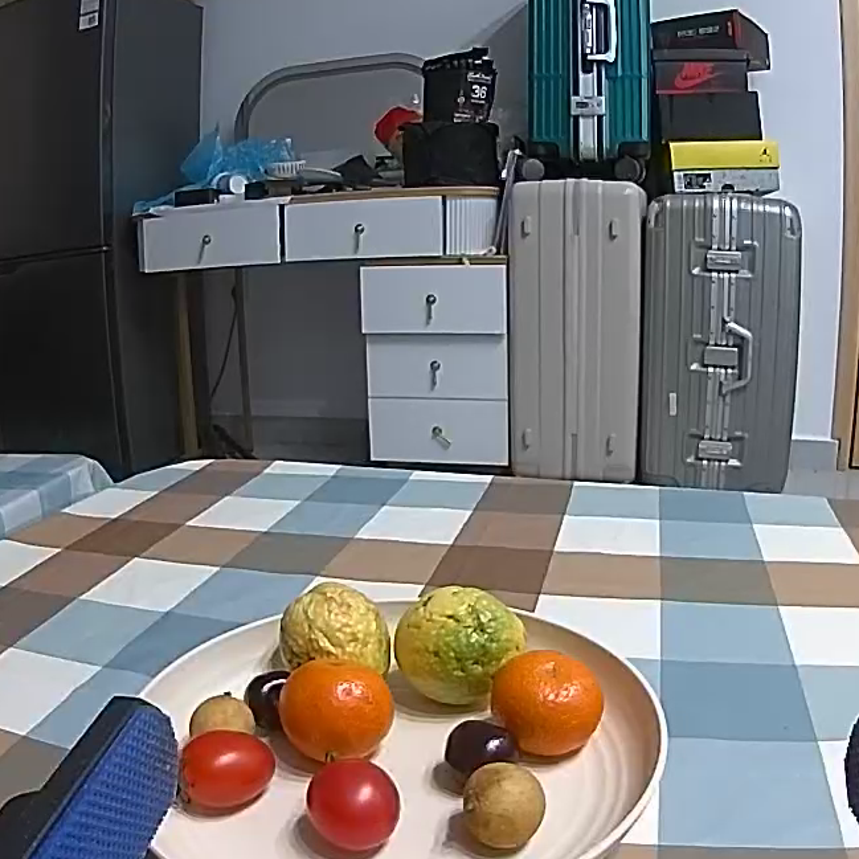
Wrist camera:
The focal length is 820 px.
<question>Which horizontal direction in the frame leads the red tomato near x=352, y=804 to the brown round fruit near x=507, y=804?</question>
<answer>right</answer>
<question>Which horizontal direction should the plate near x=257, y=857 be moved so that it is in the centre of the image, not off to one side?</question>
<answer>right</answer>
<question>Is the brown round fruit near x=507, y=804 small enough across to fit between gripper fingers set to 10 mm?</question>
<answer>no</answer>
